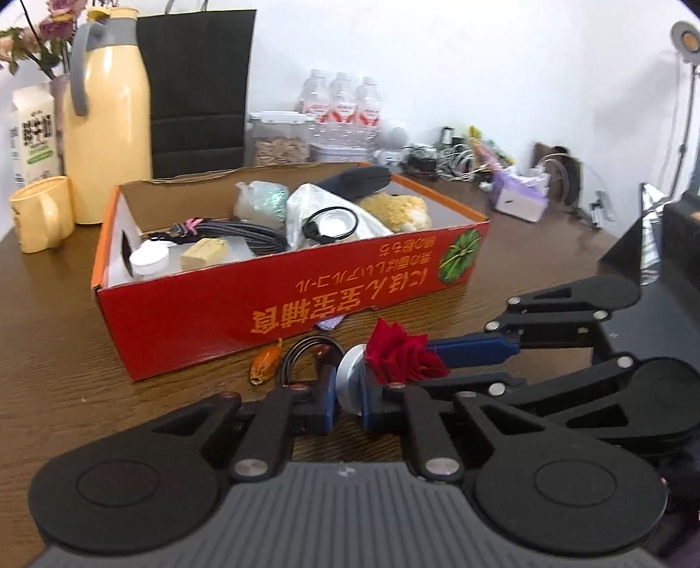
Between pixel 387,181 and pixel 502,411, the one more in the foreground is pixel 502,411.
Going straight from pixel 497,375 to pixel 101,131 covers 0.475 metres.
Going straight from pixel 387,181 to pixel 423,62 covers 0.599 metres.
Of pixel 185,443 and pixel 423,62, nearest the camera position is pixel 185,443.
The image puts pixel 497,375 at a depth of 0.131 metres.
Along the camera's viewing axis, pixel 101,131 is 0.287 metres out.
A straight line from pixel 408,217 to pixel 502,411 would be 0.234 metres long.
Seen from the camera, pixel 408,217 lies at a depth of 0.294 metres.
